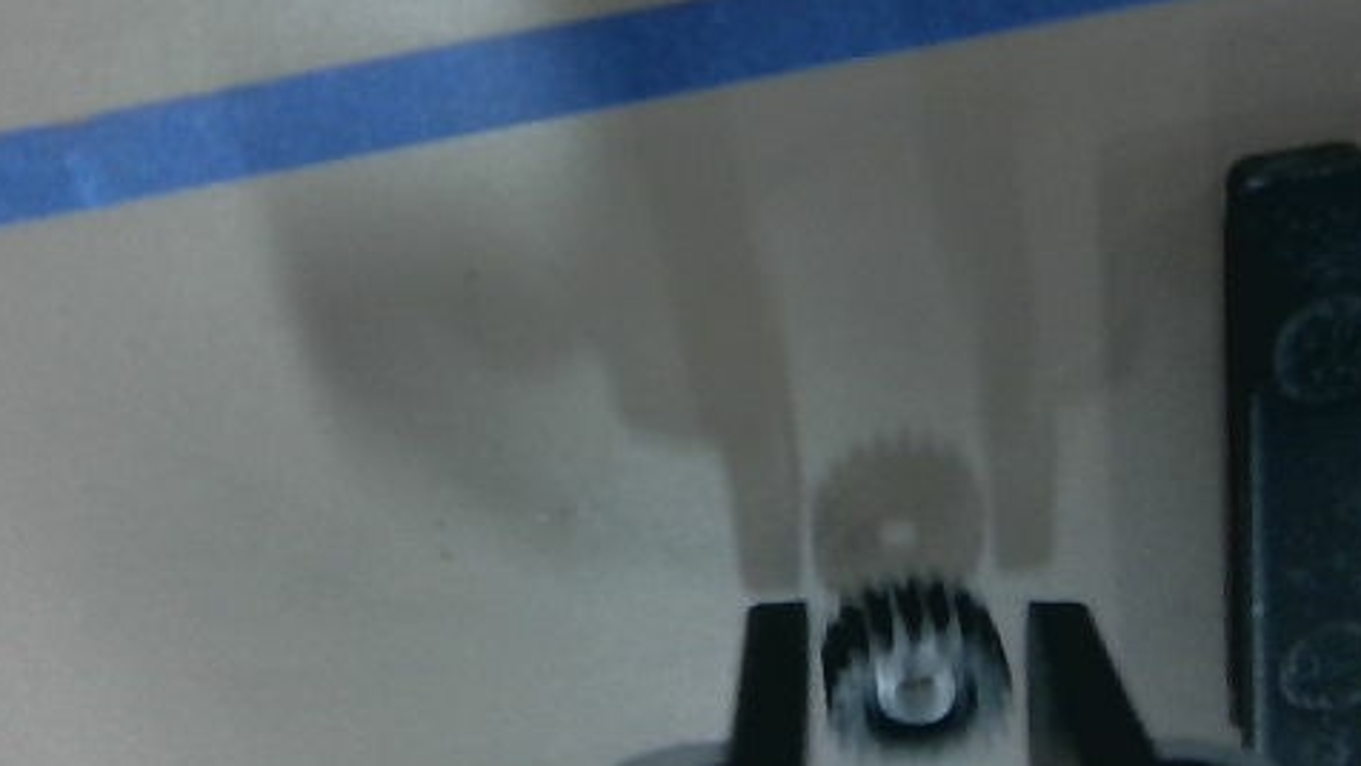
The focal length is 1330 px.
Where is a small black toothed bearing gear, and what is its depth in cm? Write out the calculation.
Location: (916, 670)
Edge pixels: (902, 581), (925, 742)
Apparent size = sqrt((925 - 902)**2 + (742 - 581)**2) = 163 px
Actual size ~ 1.9 cm
Distance from the camera = focal length * actual size / apparent size = 1330 * 1.9 / 163 = 15.5 cm
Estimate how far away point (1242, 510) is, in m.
0.159
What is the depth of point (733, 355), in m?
0.155
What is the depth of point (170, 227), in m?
0.144
